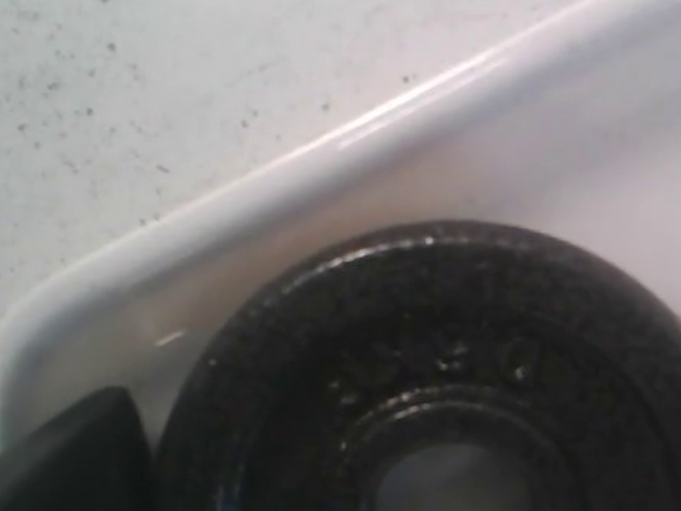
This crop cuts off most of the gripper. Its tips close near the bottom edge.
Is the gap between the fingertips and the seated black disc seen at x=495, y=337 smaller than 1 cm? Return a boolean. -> false
